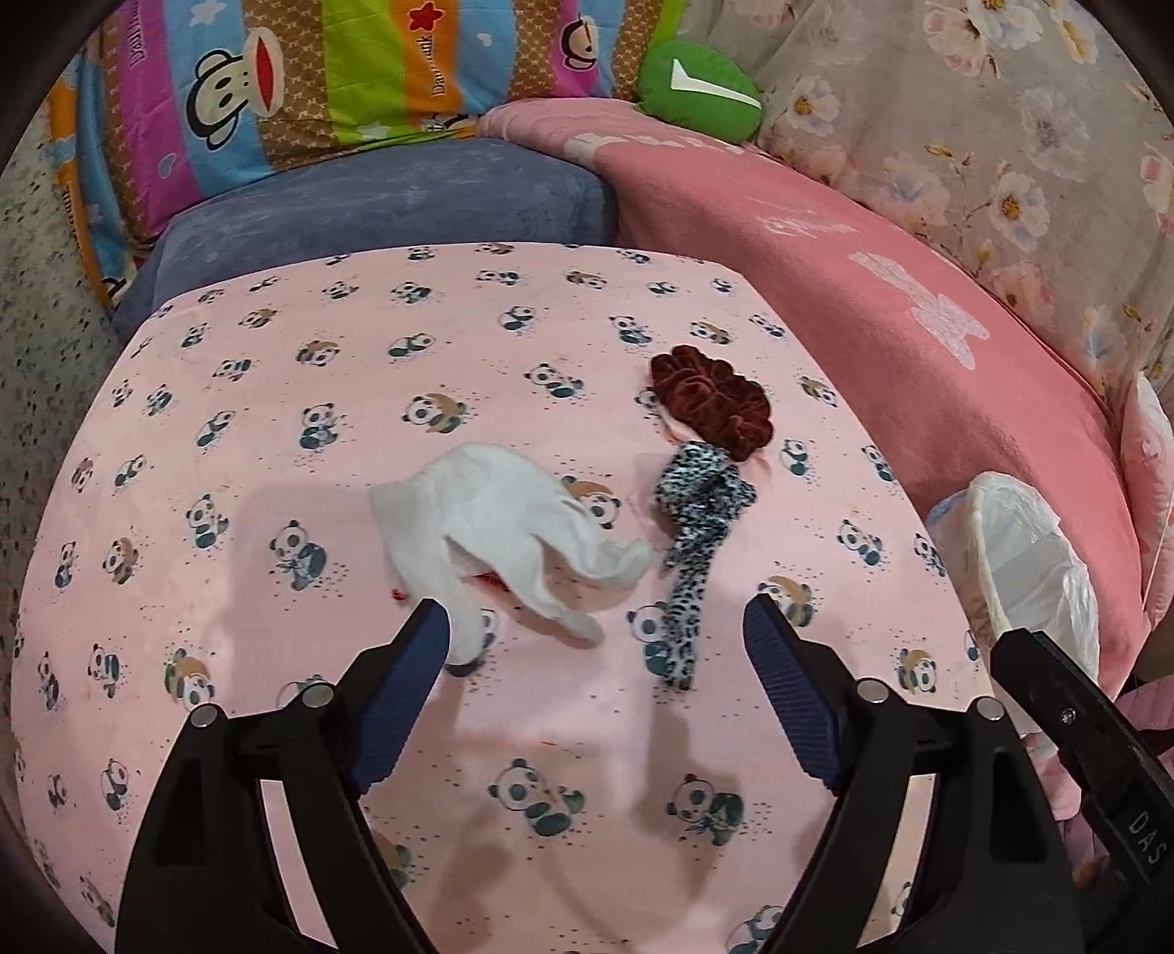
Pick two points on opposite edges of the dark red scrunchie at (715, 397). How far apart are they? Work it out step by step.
Actual span ~ 8.8 cm
Edges: (653, 357), (771, 440)
Span in the image = sqrt((771 - 653)**2 + (440 - 357)**2) = 144 px
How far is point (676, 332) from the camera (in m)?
0.333
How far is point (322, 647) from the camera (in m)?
0.157
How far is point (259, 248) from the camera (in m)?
0.352
